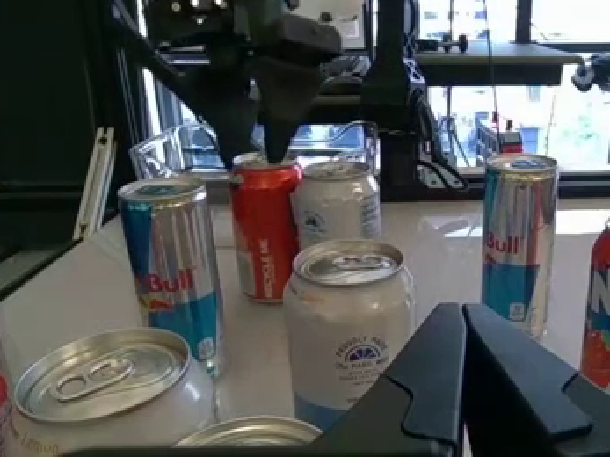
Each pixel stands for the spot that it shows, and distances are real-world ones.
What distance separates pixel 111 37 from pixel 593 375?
0.658 meters

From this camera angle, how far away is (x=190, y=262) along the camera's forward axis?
0.365 m

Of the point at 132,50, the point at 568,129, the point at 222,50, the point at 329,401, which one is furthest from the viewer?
the point at 568,129

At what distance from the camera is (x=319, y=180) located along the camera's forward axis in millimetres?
423

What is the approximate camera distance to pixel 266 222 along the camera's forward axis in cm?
47.4

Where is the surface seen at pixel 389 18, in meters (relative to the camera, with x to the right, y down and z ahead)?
(0.100, -0.246, 0.659)

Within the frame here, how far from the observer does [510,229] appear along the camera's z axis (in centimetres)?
38.3

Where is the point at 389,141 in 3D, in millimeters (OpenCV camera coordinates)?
(111, -112, 728)

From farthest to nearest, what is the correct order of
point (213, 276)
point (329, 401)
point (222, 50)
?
point (222, 50)
point (213, 276)
point (329, 401)

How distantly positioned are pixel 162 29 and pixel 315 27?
4.54 inches

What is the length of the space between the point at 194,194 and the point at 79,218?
41.4 centimetres

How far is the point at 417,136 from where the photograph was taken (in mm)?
726

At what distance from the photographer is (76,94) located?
89.1 centimetres

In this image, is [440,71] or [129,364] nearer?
[129,364]

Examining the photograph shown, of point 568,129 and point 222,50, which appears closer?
point 222,50

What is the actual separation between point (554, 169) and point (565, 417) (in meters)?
0.347

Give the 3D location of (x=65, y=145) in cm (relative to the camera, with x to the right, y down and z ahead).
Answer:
(-34.6, -12.4, 92.0)

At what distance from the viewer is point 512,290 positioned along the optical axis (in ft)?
1.309

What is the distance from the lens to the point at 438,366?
0.075 meters

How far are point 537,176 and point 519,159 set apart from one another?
0.080 ft

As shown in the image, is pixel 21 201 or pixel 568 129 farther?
pixel 568 129

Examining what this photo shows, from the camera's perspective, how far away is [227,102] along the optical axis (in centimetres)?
51.6

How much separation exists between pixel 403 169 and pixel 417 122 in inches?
2.54
